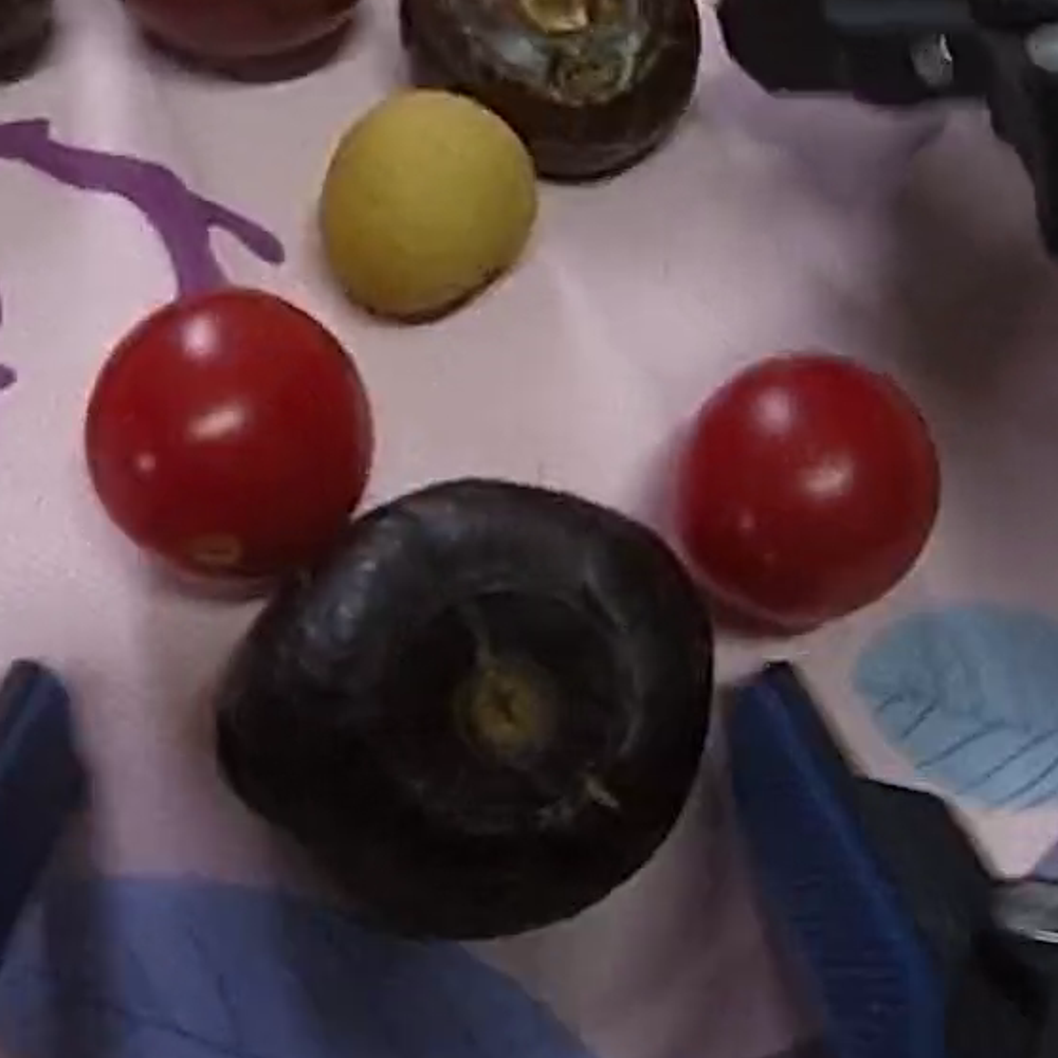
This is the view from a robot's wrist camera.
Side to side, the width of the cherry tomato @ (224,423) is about 2.9 centimeters.
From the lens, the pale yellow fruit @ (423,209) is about 13.6 centimeters away.
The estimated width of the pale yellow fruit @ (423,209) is 2.8 centimeters.
